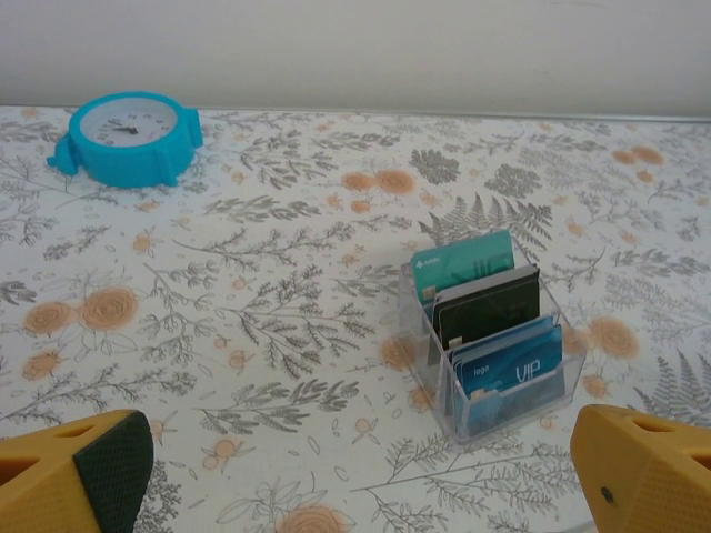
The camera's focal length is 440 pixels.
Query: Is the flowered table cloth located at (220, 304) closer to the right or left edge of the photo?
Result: left
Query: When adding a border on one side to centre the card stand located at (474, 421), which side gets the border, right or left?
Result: right
